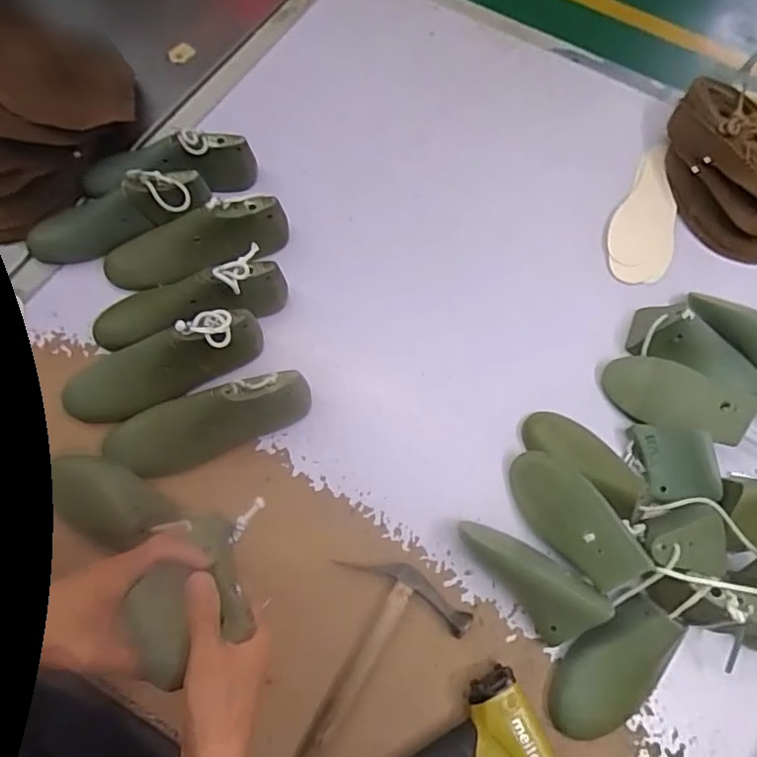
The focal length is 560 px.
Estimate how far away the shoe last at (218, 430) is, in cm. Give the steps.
Endpoints: (106, 458), (311, 390)
Physical span ~ 24.9 cm
Span in pixels = sqrt((311 - 106)**2 + (458 - 390)**2) = 216 px
Distance = focal length * physical span / span in pixels = 560 * 24.9 / 216 = 64.6 cm
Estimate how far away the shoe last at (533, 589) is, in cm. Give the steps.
Endpoints: (459, 522), (597, 626)
Physical span ~ 18.8 cm
Span in pixels = sqrt((597 - 459)**2 + (626 - 522)**2) = 173 px
Distance = focal length * physical span / span in pixels = 560 * 18.8 / 173 = 60.9 cm
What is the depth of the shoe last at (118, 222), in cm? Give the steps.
Endpoints: (34, 257), (197, 173)
Physical span ~ 23.8 cm
Span in pixels = sqrt((197 - 34)**2 + (257 - 173)**2) = 183 px
Distance = focal length * physical span / span in pixels = 560 * 23.8 / 183 = 72.8 cm
